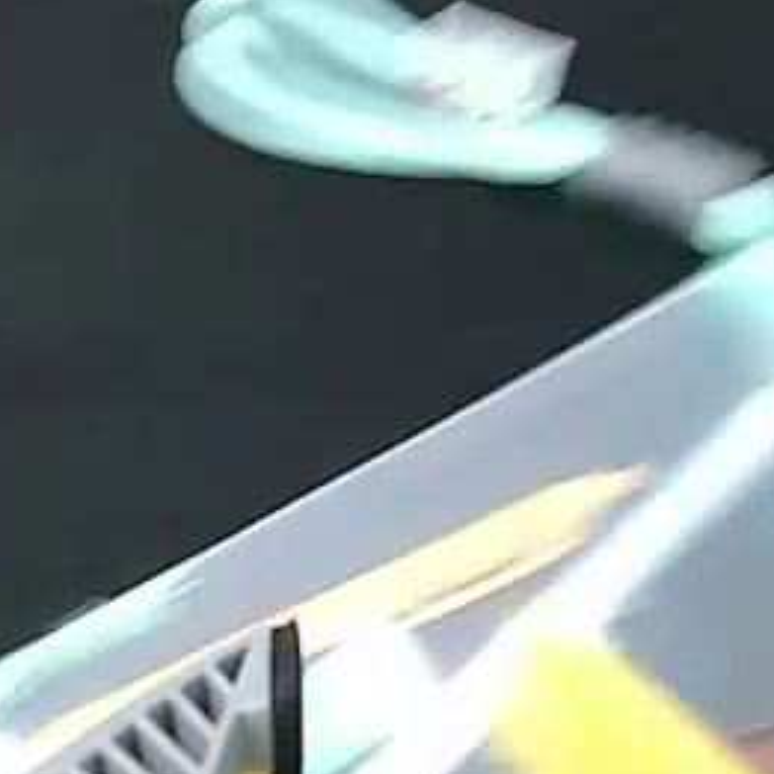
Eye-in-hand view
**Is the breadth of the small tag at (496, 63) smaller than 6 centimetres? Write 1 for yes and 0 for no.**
1

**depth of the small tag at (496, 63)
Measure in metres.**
0.299 metres.

